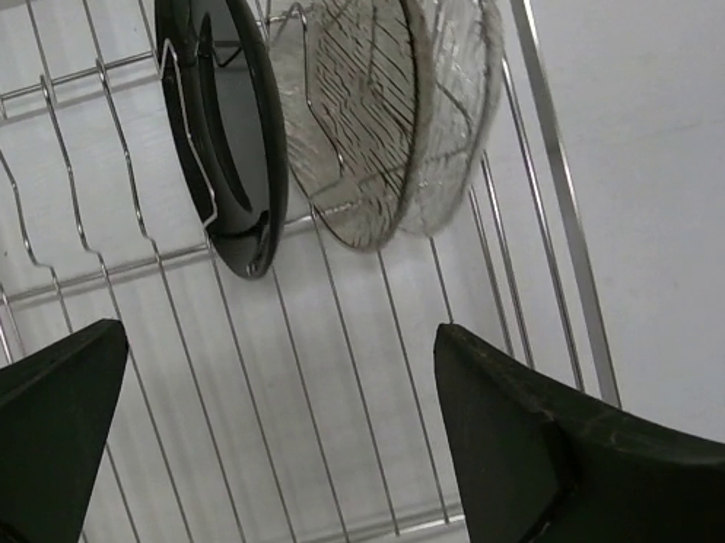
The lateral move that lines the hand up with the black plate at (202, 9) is 0.033 m to the left.
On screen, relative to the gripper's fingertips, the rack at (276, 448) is lower.
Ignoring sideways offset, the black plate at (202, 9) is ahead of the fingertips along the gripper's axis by 0.140 m.
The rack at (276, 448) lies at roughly 0.354 m from the camera.
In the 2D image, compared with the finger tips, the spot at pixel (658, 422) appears lower.
